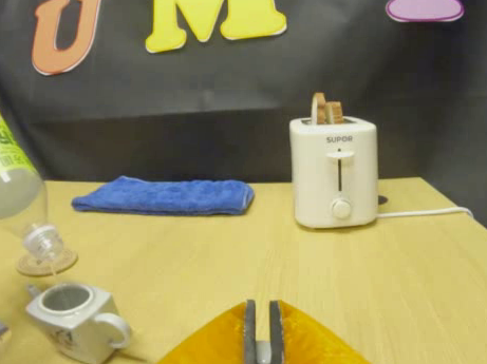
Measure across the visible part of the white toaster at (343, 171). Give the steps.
Real span ≈ 12.5 cm
Endpoints: (291, 174), (378, 170)
Span in the image = √((378 - 291)² + (174 - 170)²) = 87 px
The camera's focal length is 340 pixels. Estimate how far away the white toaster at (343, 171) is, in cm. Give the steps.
Depth = focal length · real span / span in the image = 340 · 12.5 / 87 = 48.9 cm
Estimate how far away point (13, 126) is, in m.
0.884
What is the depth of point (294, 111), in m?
0.688
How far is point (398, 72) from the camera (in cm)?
61.7
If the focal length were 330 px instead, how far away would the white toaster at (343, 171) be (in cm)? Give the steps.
Depth = focal length · real span / span in the image = 330 · 12.5 / 87 = 47.4 cm
